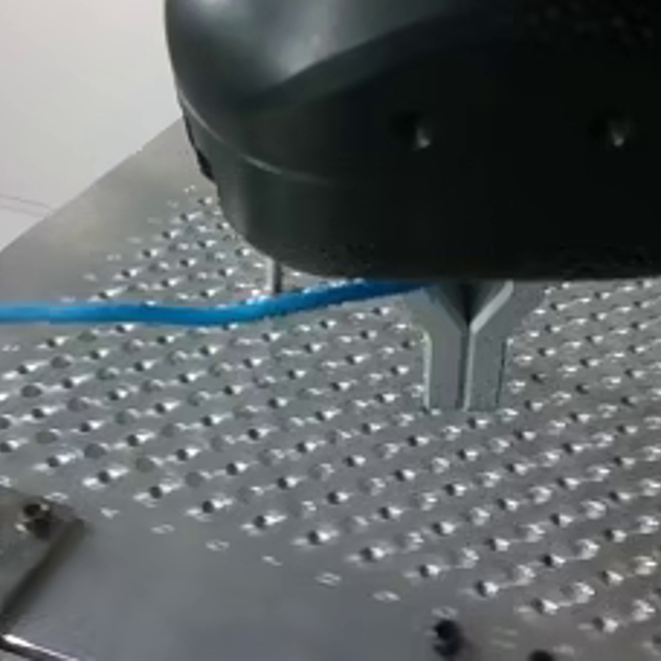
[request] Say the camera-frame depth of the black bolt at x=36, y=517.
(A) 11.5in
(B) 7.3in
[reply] A
